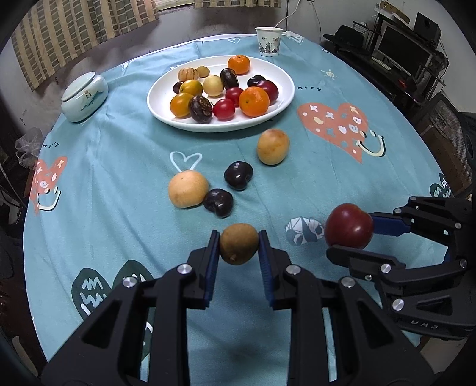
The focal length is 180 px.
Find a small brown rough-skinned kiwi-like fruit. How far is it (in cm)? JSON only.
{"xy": [238, 243], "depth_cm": 10.5}
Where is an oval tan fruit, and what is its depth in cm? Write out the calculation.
Position in the image: (273, 146)
Edges: (257, 143), (288, 151)
Apparent span = √((288 - 257)² + (151 - 143)²) = 32 px
Actual span ≈ 3.8 cm
Depth = focal length · actual span / apparent span = 180 · 3.8 / 32 = 21.4 cm
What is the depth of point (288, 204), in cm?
20.3
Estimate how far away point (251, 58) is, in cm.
32.2
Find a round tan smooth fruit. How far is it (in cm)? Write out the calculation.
Position in the image: (188, 188)
Edges: (168, 194), (208, 184)
Apparent span = √((208 - 168)² + (194 - 184)²) = 41 px
Actual span ≈ 4.5 cm
Depth = focal length · actual span / apparent span = 180 · 4.5 / 41 = 19.8 cm
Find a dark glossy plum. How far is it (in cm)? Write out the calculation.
Position in the image: (217, 202)
Edges: (207, 194), (231, 209)
Apparent span = √((231 - 207)² + (209 - 194)²) = 28 px
Actual span ≈ 3.1 cm
Depth = focal length · actual span / apparent span = 180 · 3.1 / 28 = 19.9 cm
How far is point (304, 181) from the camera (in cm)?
21.7
